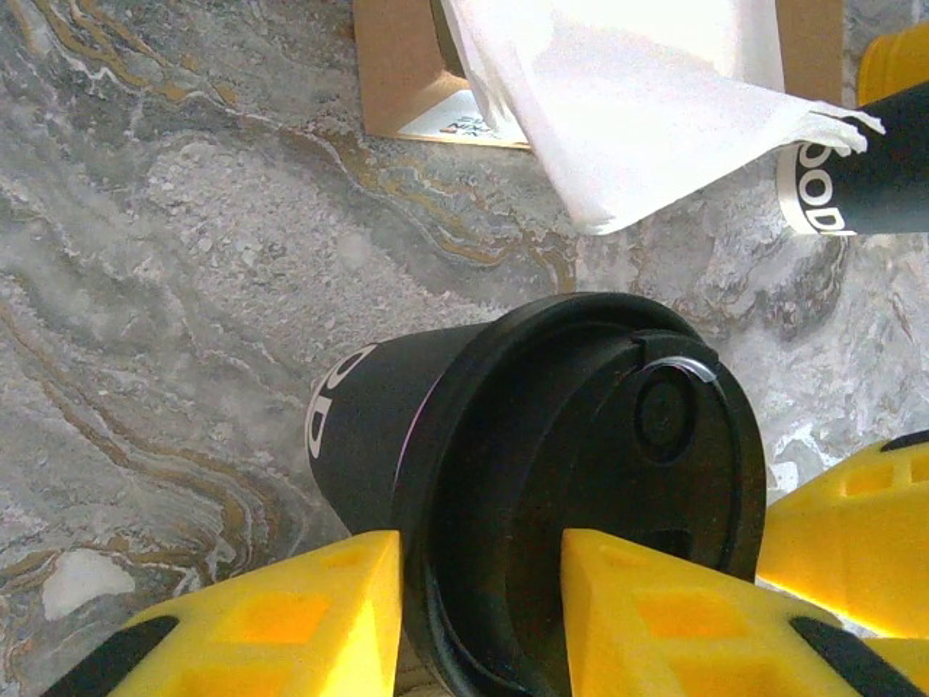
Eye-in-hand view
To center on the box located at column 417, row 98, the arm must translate left.
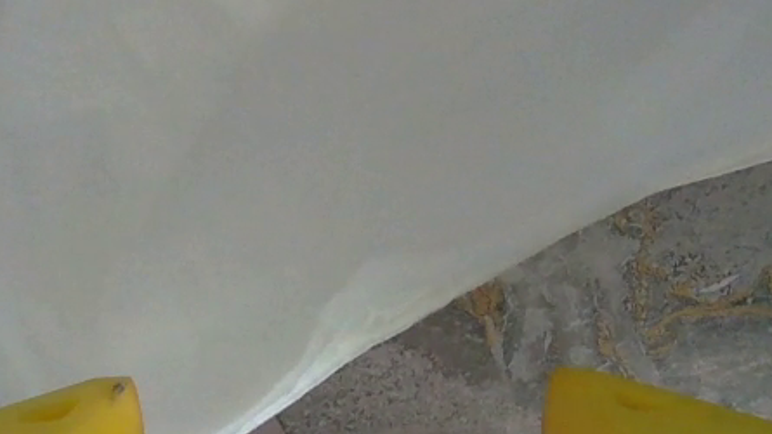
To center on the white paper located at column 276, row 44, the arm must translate left.
